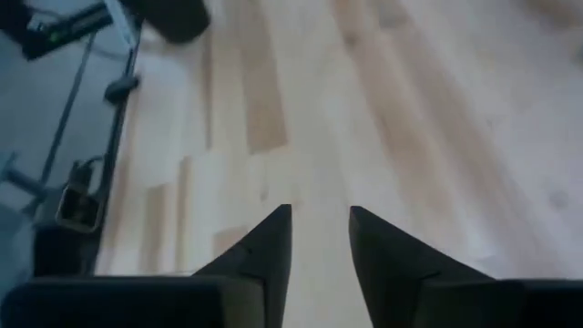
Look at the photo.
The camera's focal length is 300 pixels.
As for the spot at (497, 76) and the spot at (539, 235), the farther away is the spot at (497, 76).
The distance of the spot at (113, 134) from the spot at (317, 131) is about 29 centimetres.
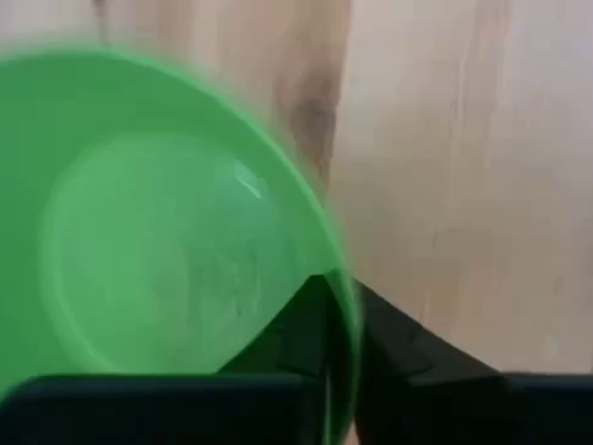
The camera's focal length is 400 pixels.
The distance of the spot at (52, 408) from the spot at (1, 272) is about 12 centimetres.
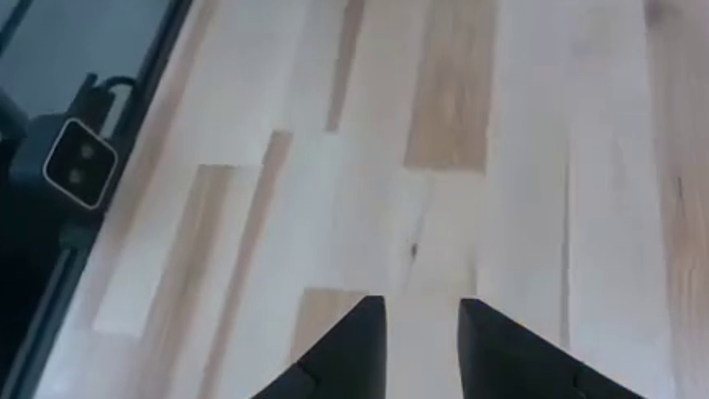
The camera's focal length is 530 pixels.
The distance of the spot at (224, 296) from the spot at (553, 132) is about 20 centimetres.
